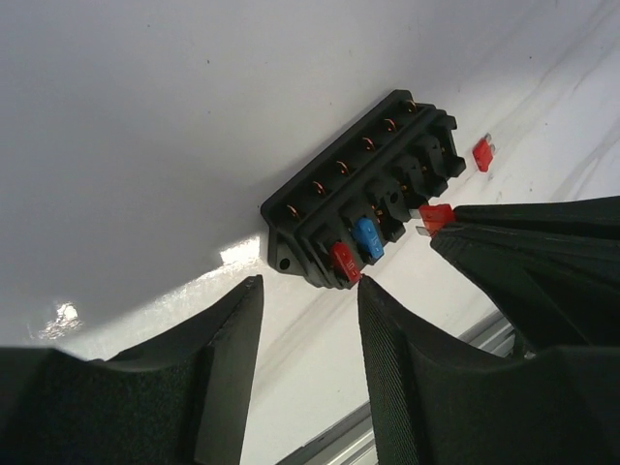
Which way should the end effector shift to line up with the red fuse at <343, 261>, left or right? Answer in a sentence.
In the photo, the red fuse at <343, 261> is found to the right of the gripper.
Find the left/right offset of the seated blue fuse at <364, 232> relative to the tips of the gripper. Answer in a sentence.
The side offset from the fingertips to the seated blue fuse at <364, 232> works out to 2.8 cm to the right.
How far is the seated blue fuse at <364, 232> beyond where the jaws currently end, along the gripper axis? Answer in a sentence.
The approach depth from the fingertips to the seated blue fuse at <364, 232> is about 1.5 cm.
